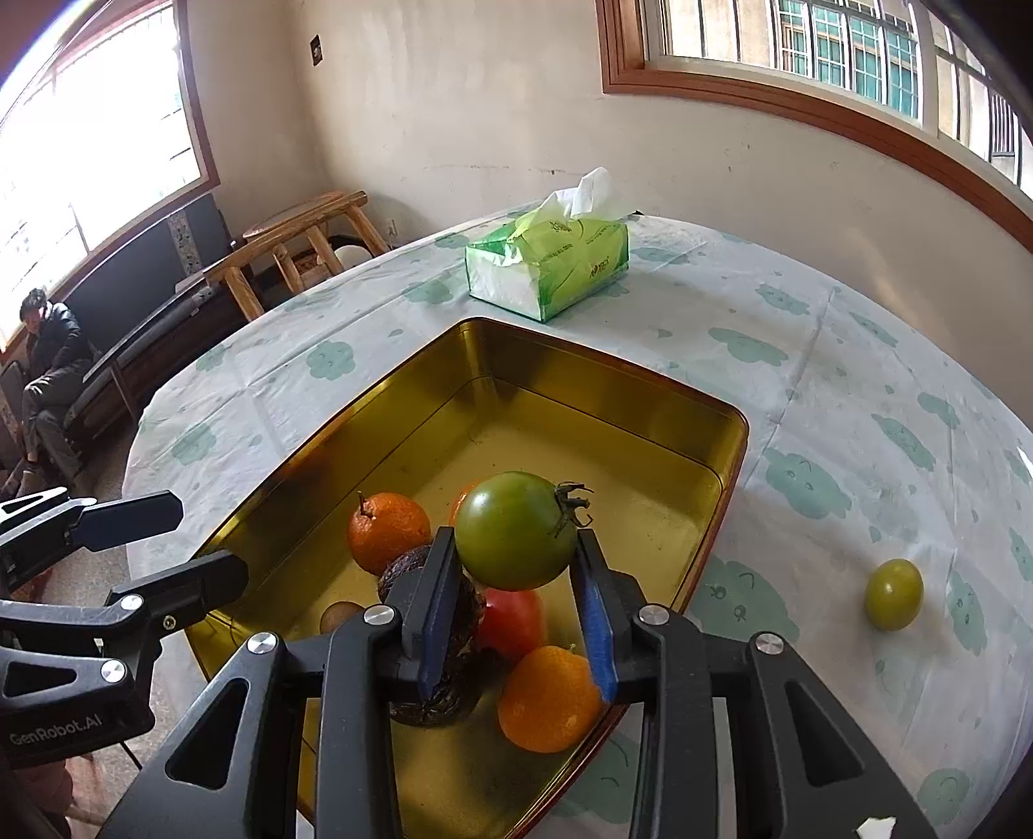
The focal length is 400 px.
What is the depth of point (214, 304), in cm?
144.3
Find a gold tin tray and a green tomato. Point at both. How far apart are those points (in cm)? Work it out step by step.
Gold tin tray: at (492, 397), depth ≈ 25.6 cm
Green tomato: at (514, 534), depth ≈ 9.9 cm
Difference across the image ≈ 5.3 cm
Depth difference = 25.6 − 9.9 = 15.7 cm
Total distance = √(difference across the image² + depth difference²) = √(5.3² + 15.7²) = 16.6 cm
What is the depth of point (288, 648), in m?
0.068
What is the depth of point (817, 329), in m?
0.288
